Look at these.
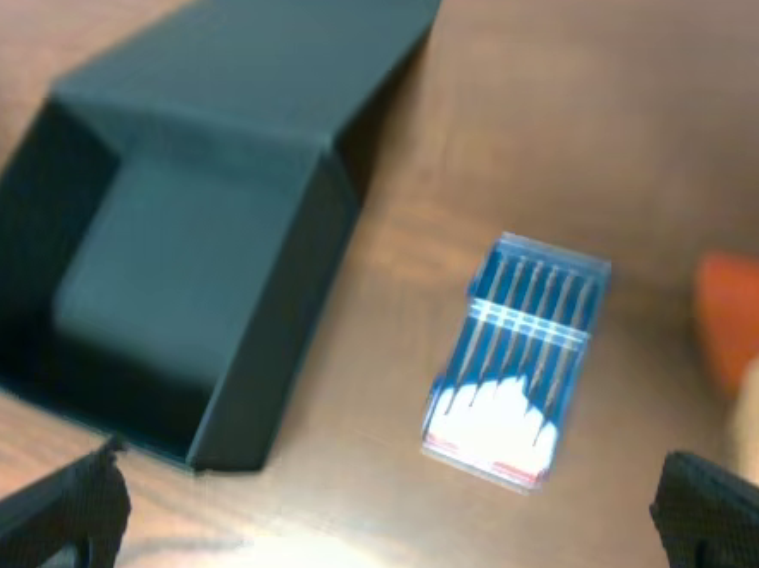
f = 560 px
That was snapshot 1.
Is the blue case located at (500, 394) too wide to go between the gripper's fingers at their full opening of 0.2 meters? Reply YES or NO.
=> NO
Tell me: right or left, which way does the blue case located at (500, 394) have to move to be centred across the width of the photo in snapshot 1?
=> left
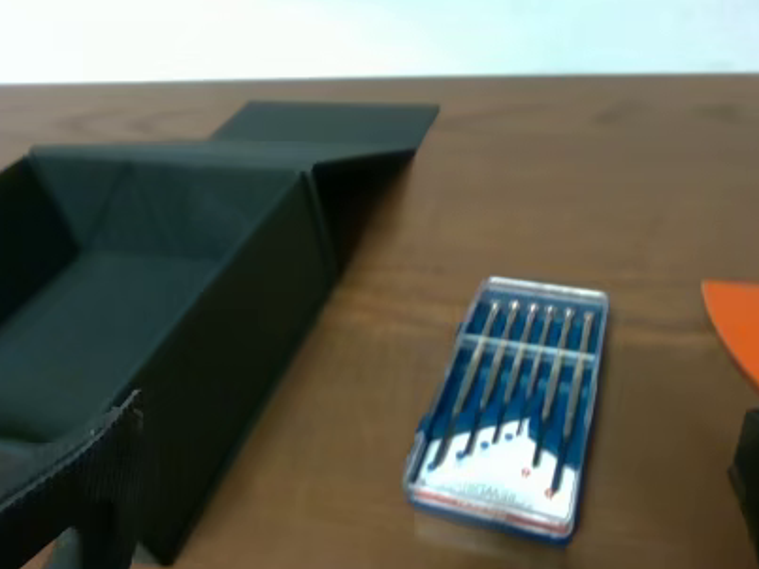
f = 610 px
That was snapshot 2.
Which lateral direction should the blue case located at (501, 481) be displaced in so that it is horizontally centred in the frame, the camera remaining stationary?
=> left
